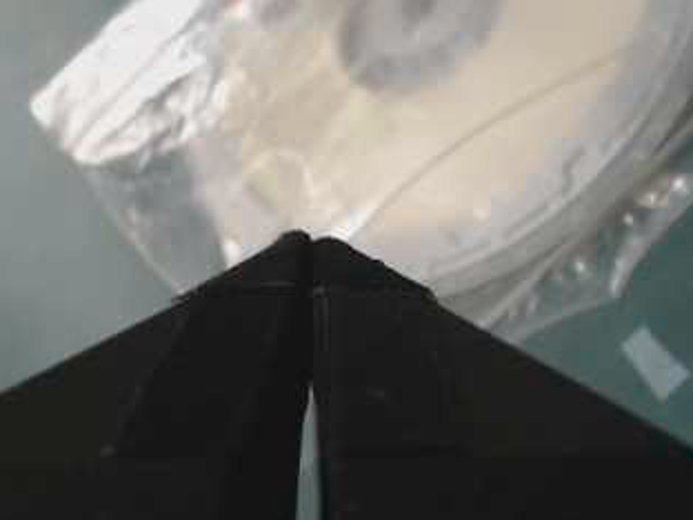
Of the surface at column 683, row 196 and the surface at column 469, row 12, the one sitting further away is the surface at column 469, row 12.
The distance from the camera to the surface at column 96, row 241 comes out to 456 mm.
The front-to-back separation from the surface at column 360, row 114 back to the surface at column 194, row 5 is 62 mm.
